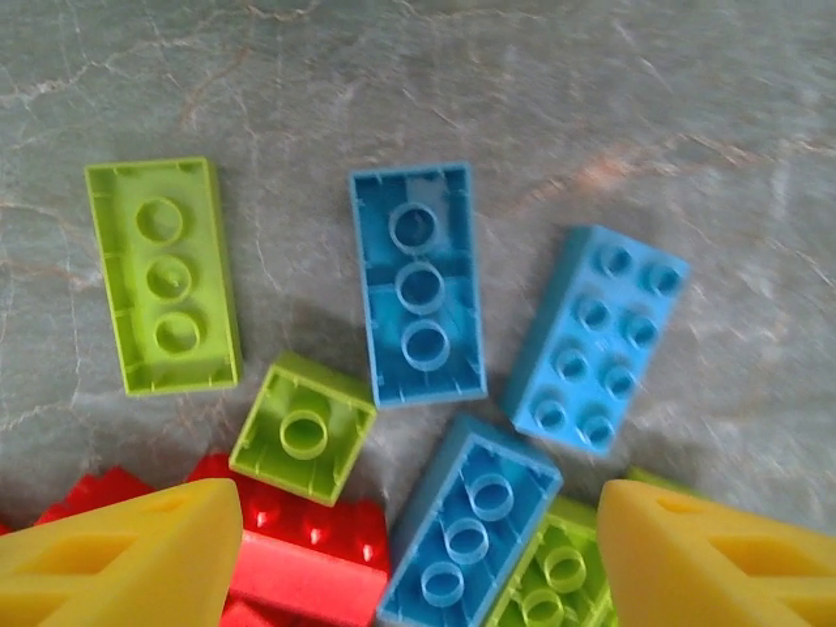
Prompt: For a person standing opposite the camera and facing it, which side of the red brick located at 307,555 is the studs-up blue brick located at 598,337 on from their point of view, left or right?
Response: left

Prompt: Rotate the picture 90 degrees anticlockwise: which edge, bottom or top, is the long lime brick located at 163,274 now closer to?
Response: bottom

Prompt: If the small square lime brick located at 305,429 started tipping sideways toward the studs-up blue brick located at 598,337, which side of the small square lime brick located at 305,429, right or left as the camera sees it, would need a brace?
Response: right

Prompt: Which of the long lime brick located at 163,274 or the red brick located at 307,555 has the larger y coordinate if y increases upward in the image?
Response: the long lime brick

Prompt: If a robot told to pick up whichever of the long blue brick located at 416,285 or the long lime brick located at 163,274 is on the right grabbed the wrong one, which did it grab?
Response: the long lime brick

